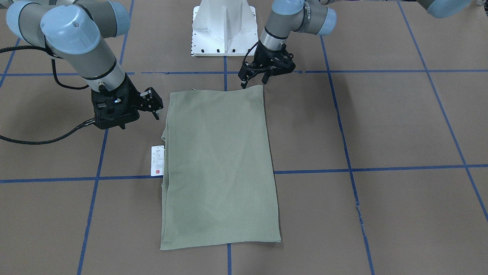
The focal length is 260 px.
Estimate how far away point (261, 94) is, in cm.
93.7
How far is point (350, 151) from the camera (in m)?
0.884
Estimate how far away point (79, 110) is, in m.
0.905
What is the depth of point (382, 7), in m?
1.190
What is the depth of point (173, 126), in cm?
88.3
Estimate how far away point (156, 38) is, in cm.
105.7
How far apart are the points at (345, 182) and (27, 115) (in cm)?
107.6
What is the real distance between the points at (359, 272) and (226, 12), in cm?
91.7
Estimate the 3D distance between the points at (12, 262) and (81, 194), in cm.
22.6
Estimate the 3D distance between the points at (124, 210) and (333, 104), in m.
0.781
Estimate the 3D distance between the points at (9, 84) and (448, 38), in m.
1.727
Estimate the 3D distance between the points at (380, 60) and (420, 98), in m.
0.214
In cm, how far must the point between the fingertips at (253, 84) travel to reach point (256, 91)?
2.9
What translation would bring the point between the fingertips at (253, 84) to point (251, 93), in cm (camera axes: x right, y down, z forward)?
-0.7, 2.8, 0.9
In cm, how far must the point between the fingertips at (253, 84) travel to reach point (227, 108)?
12.5
